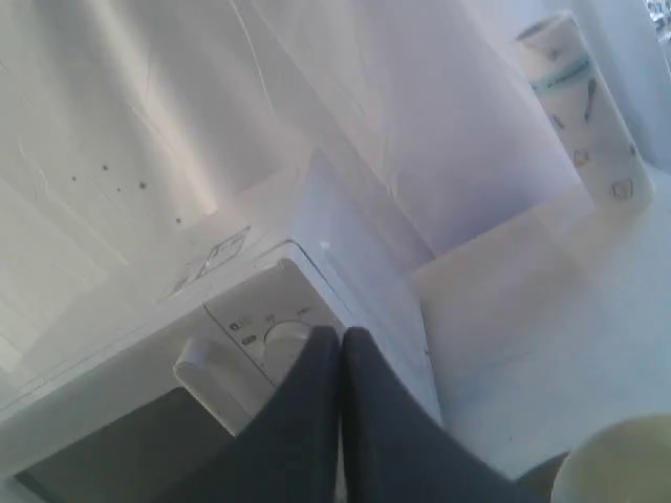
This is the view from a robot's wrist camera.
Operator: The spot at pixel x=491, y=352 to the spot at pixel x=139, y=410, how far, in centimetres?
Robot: Roughly 34.6 centimetres.
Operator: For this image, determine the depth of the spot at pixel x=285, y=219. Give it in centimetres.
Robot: Roughly 44.6 centimetres.
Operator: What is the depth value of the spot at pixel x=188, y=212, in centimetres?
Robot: Roughly 80.3 centimetres.
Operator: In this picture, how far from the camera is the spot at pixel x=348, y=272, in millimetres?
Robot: Roughly 470 millimetres.
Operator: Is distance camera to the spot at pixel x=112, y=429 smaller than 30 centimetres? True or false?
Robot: False.
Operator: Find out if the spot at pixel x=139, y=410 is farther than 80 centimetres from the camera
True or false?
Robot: False.
